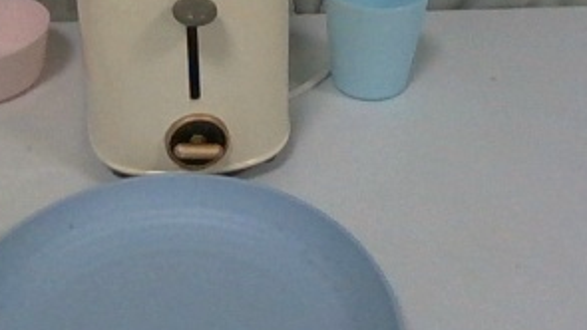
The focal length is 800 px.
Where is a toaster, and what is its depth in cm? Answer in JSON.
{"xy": [182, 0], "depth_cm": 43.3}
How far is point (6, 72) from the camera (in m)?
0.586
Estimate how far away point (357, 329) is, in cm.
39.6
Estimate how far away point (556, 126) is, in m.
0.565
